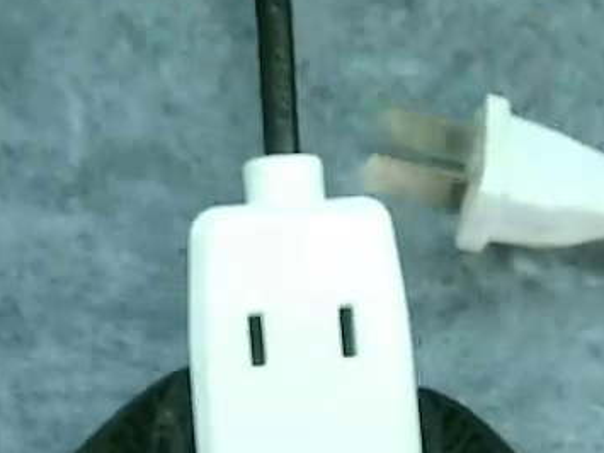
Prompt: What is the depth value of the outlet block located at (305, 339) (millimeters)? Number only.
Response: 113

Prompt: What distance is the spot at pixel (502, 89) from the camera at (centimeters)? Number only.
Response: 15.6

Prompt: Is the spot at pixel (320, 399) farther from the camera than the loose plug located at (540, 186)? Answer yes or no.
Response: No

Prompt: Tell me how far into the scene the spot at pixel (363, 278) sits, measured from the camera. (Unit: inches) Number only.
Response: 4.5

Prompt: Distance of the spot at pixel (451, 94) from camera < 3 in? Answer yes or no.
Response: No

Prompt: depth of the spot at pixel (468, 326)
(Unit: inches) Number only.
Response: 6.1

